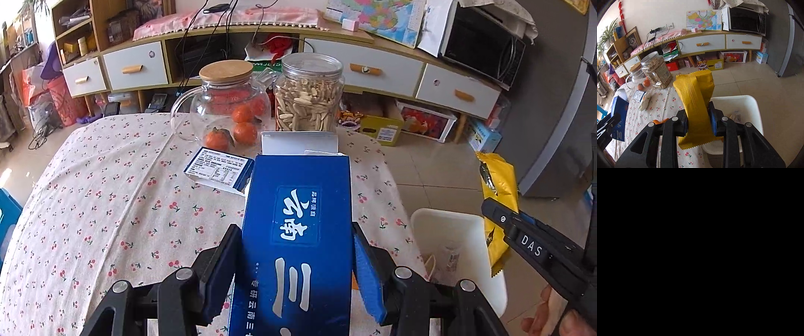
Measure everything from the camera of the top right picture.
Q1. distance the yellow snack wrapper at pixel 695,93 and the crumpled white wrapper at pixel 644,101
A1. 28.5 centimetres

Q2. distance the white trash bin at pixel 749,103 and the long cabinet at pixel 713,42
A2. 65.5 centimetres

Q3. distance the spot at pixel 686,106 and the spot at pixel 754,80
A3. 81.7 centimetres

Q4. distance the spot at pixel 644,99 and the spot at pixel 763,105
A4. 78.7 centimetres

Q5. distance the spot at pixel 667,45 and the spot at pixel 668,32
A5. 19.1 centimetres

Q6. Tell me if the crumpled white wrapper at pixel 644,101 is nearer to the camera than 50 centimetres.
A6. Yes

